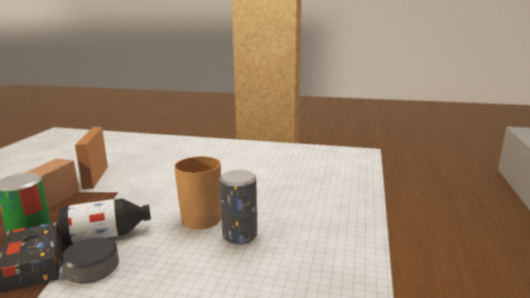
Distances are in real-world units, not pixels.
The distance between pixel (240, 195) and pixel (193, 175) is 10.4 centimetres.
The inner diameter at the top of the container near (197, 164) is 8.5 centimetres.
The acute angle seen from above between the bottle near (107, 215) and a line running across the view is 19°.
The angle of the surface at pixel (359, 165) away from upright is 90°.
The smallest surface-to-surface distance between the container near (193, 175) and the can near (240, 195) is 2.6 centimetres.
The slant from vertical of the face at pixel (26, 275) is 0°.
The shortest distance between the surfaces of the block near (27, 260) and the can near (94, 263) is 0.7 centimetres.
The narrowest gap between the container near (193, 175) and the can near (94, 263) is 14.0 centimetres.
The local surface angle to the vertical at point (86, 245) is 90°.
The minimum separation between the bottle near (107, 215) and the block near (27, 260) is 0.5 centimetres.
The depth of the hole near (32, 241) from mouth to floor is 0.3 centimetres.
